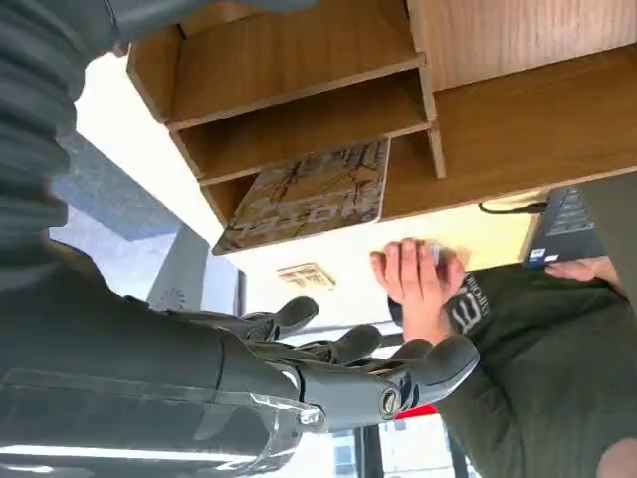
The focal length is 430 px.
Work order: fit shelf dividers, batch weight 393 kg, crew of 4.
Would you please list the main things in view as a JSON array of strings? ["robot hand", "shelf unit", "flat card-like item with lettering", "small printed item", "table", "person", "laptop", "cable", "window"]
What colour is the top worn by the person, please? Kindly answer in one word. Green
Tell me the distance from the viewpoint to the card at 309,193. 14.8 centimetres
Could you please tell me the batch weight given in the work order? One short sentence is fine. The batch weight is 393 kg.
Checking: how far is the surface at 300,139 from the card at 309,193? 4.0 centimetres
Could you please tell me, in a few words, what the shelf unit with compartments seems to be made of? Wood, or a wood-like board
